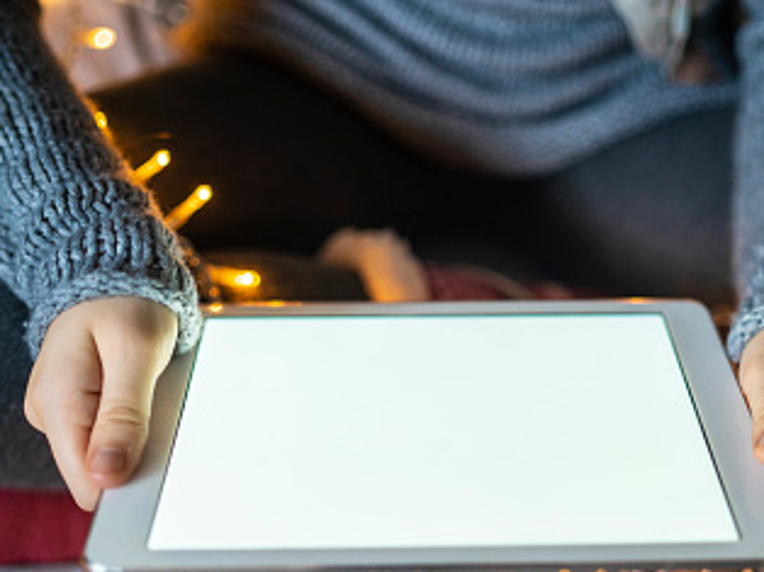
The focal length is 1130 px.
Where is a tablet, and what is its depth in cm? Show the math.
Location: (446, 446)
Endpoints: (105, 495), (748, 436)
Size in the image = sqrt((748 - 105)**2 + (495 - 436)**2) = 646 px
True size ~ 21.7 cm
Depth = focal length * true size / size in the image = 1130 * 21.7 / 646 = 38.0 cm
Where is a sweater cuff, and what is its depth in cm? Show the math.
Location: (120, 288)
Endpoints: (32, 307), (195, 303)
Size in the image = sqrt((195 - 32)**2 + (307 - 303)**2) = 163 px
True size ~ 5.9 cm
Depth = focal length * true size / size in the image = 1130 * 5.9 / 163 = 40.9 cm
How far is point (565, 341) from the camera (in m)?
0.42
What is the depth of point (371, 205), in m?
0.64
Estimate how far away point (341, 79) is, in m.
0.62
